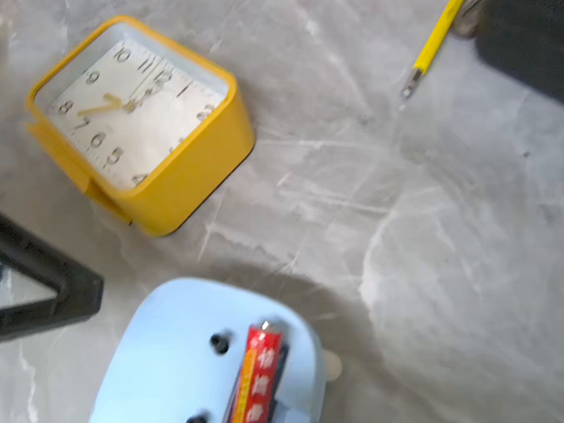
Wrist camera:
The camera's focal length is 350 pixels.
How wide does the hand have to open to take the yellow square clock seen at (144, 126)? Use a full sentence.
Edge to edge, the yellow square clock seen at (144, 126) spans 4.2 inches.
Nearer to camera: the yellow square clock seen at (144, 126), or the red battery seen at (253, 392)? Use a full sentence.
Between the yellow square clock seen at (144, 126) and the red battery seen at (253, 392), the one more in the foreground is the red battery.
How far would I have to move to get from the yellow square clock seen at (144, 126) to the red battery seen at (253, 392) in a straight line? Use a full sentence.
The segment joining the yellow square clock seen at (144, 126) and the red battery seen at (253, 392) has a length of 6.8 inches.
